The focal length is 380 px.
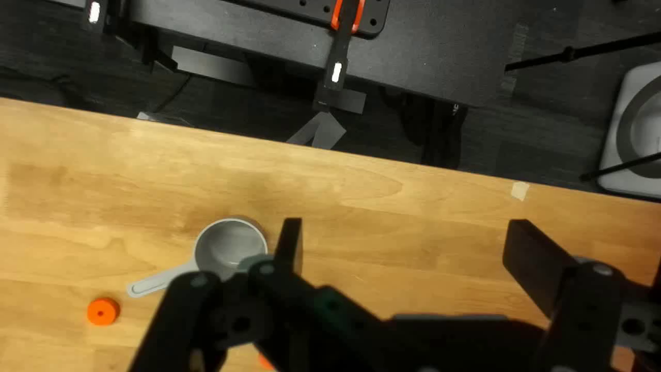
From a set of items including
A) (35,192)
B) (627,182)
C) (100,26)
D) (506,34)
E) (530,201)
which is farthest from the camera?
(627,182)

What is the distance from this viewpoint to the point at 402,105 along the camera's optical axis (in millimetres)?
1234

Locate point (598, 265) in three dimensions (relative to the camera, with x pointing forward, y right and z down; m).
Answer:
(0.116, 0.081, 0.024)

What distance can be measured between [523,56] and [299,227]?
137.6cm

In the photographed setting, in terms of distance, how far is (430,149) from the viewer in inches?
47.53

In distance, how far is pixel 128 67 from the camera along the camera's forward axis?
1.13 m

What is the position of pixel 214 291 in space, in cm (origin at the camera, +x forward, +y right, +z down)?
(10.3, -3.2, 2.8)

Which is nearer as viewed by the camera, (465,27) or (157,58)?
(465,27)

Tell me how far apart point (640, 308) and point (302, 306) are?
0.10m

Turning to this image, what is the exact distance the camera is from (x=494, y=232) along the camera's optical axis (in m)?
0.55

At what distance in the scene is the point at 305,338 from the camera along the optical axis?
9.4 cm

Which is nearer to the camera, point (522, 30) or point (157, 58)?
point (157, 58)

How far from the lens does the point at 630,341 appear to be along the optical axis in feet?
0.37

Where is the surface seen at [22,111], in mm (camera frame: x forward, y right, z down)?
(456, -372, -92)

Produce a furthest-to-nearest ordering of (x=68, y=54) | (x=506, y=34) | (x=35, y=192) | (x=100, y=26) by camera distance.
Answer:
(x=68, y=54) > (x=35, y=192) > (x=506, y=34) > (x=100, y=26)

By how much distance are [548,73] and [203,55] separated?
1.11 metres

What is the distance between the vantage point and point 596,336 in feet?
0.27

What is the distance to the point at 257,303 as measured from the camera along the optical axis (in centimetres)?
11.1

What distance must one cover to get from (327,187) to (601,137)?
1.26m

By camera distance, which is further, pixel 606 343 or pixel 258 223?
pixel 258 223

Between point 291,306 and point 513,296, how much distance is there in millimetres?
563

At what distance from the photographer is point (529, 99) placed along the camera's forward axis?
4.190 feet

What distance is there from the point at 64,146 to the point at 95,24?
0.17m
